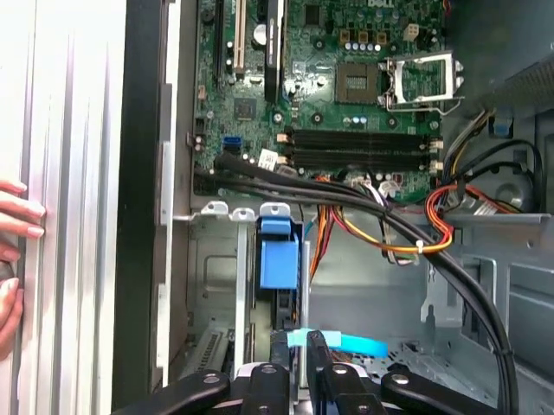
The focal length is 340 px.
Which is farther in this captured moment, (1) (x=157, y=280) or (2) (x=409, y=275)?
(2) (x=409, y=275)

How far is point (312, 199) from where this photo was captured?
0.27m

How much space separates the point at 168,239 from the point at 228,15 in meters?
0.26

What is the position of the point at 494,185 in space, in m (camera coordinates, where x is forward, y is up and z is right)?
(0.355, 0.027, 0.227)

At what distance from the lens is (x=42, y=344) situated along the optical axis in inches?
13.56

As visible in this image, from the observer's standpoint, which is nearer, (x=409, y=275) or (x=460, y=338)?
(x=460, y=338)

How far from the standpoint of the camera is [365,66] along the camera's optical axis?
1.115 feet

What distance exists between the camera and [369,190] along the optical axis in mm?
305

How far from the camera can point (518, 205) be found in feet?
1.15

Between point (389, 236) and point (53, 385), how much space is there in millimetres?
364

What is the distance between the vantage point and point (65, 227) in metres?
0.35

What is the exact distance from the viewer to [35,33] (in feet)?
1.14

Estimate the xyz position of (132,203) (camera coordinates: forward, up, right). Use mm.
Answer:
(176, 4, -74)

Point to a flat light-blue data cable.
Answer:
[342,343]

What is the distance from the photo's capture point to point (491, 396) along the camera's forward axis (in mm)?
258

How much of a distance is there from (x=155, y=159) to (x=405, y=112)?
0.862 ft

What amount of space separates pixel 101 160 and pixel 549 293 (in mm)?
416

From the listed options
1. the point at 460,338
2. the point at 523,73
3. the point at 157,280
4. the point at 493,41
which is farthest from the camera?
the point at 460,338
